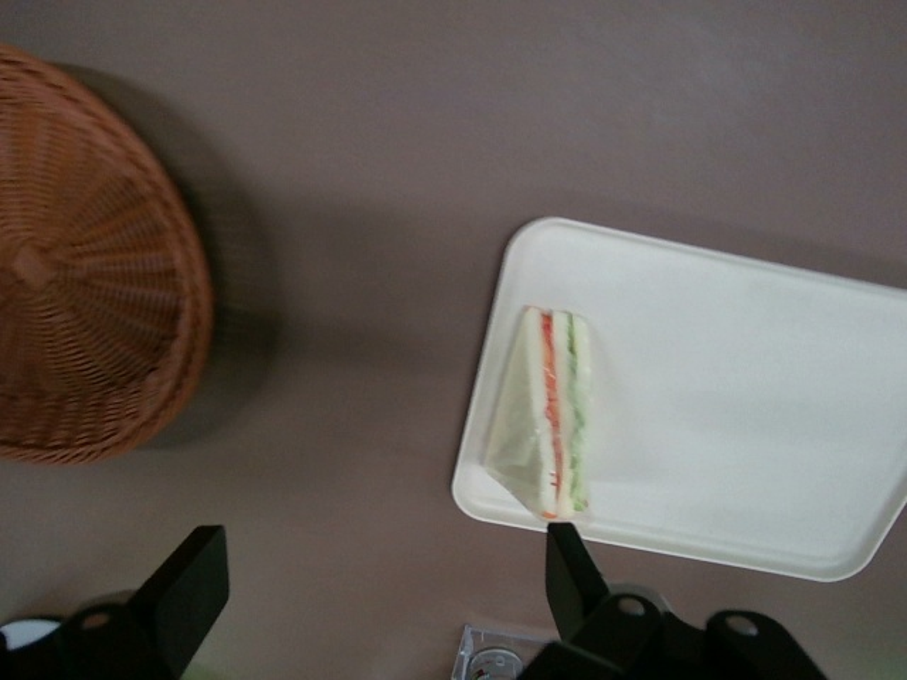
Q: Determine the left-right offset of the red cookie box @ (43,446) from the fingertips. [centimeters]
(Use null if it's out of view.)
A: null
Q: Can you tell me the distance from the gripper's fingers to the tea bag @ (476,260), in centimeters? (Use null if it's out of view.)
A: null
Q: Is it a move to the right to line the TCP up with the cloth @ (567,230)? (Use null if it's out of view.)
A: null
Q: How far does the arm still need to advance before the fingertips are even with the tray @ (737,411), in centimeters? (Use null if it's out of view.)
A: 26.5 centimetres
